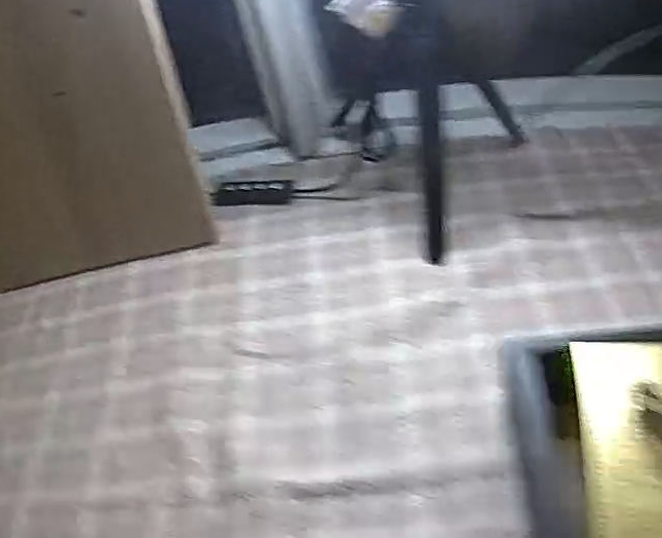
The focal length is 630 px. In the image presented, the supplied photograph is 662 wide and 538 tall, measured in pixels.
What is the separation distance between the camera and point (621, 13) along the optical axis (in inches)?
20.45

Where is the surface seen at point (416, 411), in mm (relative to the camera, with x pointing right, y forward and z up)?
(48, 345, -78)

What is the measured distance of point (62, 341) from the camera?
17.58 inches

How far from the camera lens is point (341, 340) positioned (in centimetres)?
39.4

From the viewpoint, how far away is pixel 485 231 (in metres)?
0.451

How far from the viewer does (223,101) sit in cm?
58.0

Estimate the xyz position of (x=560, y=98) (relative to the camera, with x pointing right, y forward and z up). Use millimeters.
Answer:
(215, 561, 169)

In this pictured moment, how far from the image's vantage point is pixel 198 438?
356 millimetres

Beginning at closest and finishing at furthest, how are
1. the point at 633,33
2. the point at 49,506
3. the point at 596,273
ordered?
the point at 49,506, the point at 596,273, the point at 633,33

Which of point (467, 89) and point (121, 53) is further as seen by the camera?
point (467, 89)

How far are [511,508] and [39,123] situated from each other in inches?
16.36

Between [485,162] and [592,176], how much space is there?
0.089 metres

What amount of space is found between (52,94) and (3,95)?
4.2 centimetres

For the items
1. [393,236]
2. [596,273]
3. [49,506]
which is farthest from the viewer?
[393,236]

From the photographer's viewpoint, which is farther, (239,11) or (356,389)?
(239,11)

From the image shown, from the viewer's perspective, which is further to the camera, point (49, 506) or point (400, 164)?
point (400, 164)

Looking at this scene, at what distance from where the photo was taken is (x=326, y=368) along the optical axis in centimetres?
38.0

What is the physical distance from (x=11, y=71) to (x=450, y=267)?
13.70 inches

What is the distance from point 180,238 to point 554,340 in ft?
0.990

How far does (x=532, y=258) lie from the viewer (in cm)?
42.3

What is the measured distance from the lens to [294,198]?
20.55 inches

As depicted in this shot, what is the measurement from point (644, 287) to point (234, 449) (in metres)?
0.283

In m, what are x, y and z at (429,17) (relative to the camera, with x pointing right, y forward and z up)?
(0.067, 0.405, 0.172)
